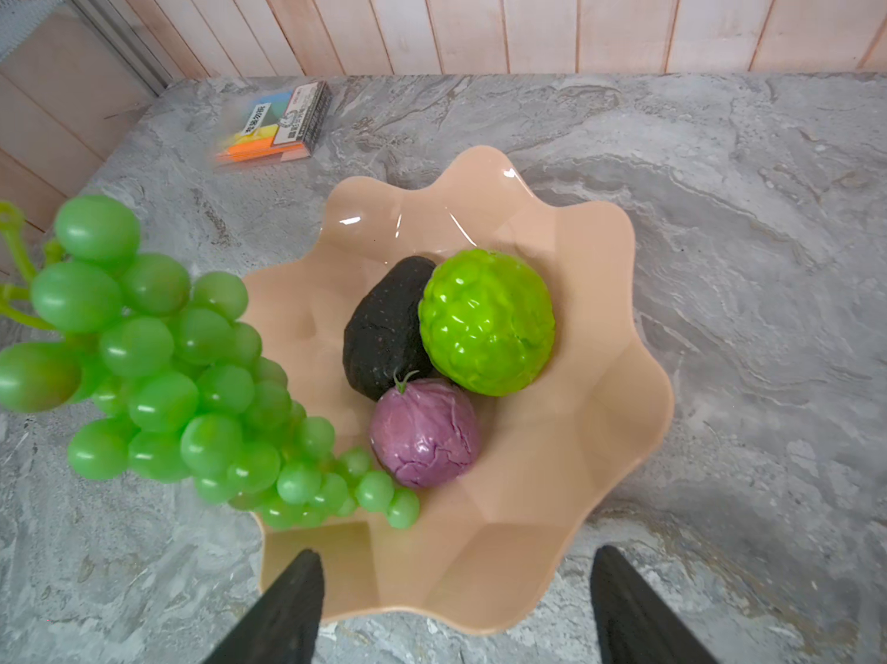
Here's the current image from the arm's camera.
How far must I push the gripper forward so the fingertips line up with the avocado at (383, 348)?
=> I'd say 14.0 centimeters.
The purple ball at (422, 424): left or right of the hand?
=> Going by the photo, left.
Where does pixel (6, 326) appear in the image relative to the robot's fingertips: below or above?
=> Pixel (6, 326) appears above the robot's fingertips in the image.
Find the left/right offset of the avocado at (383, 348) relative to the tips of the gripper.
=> Roughly 4.4 centimeters to the left for the avocado at (383, 348).
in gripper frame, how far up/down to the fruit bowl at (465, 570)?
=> The TCP, moving up or down in gripper coordinates to center on the fruit bowl at (465, 570), needs to go 7.1 centimeters down.
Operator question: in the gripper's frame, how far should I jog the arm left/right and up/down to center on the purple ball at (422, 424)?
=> In the gripper frame, pointing the fingers straight at the purple ball at (422, 424) calls for a shift of 1.8 centimeters to the left and 3.0 centimeters down.
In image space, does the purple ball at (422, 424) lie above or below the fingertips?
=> In the photo, the purple ball at (422, 424) is above the fingertips.
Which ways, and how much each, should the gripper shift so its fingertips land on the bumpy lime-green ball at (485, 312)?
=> 1.2 centimeters to the right, 1.7 centimeters up and 11.5 centimeters forward in the hand's frame.
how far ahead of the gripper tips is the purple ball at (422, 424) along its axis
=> Approx. 9.5 centimeters.
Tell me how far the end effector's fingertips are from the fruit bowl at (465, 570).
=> Something like 8.7 centimeters.
